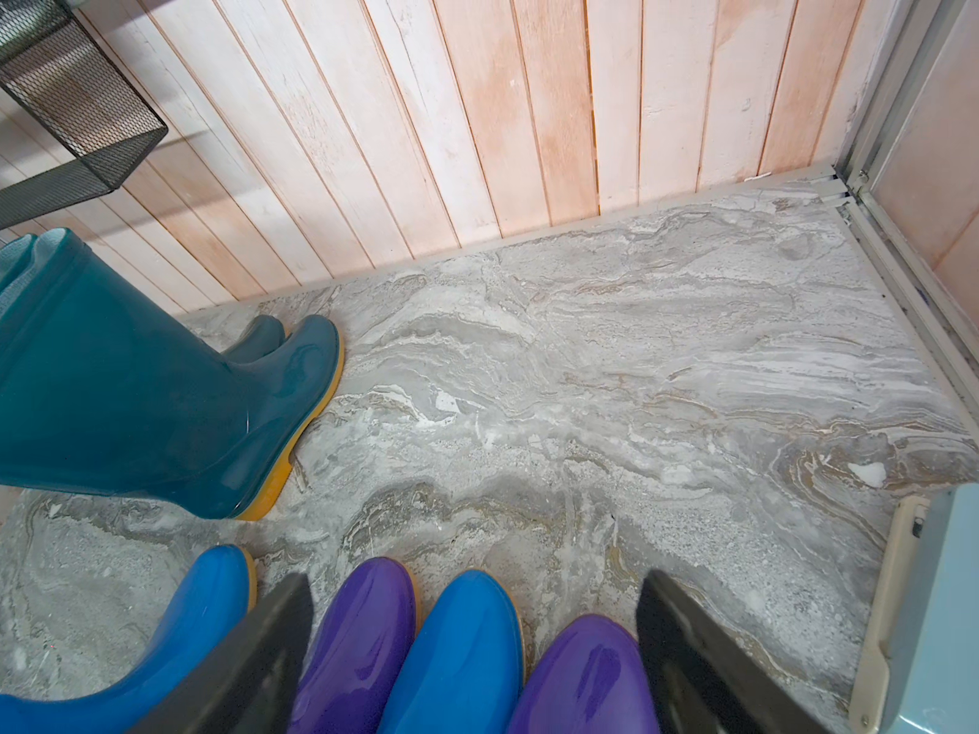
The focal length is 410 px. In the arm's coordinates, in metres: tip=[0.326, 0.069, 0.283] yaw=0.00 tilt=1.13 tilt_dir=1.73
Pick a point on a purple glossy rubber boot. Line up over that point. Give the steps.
Purple glossy rubber boot: at (364, 640)
Where the gripper would land: (592, 655)
Gap right in the image ≈ -0.166 m
Gap up in the image ≈ 0.010 m
Image right, in the arm's axes = (cos(yaw), sin(yaw)) = (cos(0.00), sin(0.00)) = (1.000, 0.000)
Image up, in the arm's axes = (-sin(yaw), cos(yaw)) = (0.000, 1.000)
Move = gap right · image right + gap up · image up = -0.166 · (1.000, 0.000) + 0.010 · (0.000, 1.000) = (-0.166, 0.010) m
New position = tip + move = (0.326, 0.069) + (-0.166, 0.010) = (0.160, 0.079) m
Distance to move = √((-0.166)² + 0.010²) = 0.166 m
Lined up before moving (within 0.02 m)? 0.166 ≥ 0.02, so no
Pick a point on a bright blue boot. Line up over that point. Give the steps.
Bright blue boot: at (458, 686)
Where the gripper would land: (592, 655)
Gap right in the image ≈ -0.089 m
Gap up in the image ≈ -0.016 m
Image right, in the arm's axes = (cos(yaw), sin(yaw)) = (cos(0.00), sin(0.00)) = (1.000, 0.000)
Image up, in the arm's axes = (-sin(yaw), cos(yaw)) = (0.000, 1.000)
Move = gap right · image right + gap up · image up = -0.089 · (1.000, 0.000) + (-0.016) · (0.000, 1.000) = (-0.089, -0.016) m
New position = tip + move = (0.326, 0.069) + (-0.089, -0.016) = (0.237, 0.053) m
Distance to move = √((-0.089)² + (-0.016)²) = 0.090 m
Lined up before moving (within 0.02 m)? 0.090 ≥ 0.02, so no
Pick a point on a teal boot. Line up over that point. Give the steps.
Teal boot: at (70, 393)
Where the gripper would land: (592, 655)
Gap right in the image ≈ -0.324 m
Gap up in the image ≈ 0.140 m
Image right, in the arm's axes = (cos(yaw), sin(yaw)) = (cos(0.00), sin(0.00)) = (1.000, 0.000)
Image up, in the arm's axes = (-sin(yaw), cos(yaw)) = (0.000, 1.000)
Move = gap right · image right + gap up · image up = -0.324 · (1.000, 0.000) + 0.140 · (0.000, 1.000) = (-0.324, 0.140) m
New position = tip + move = (0.326, 0.069) + (-0.324, 0.140) = (0.002, 0.209) m
Distance to move = √((-0.324)² + 0.140²) = 0.353 m
Lined up before moving (within 0.02 m)? 0.353 ≥ 0.02, so no
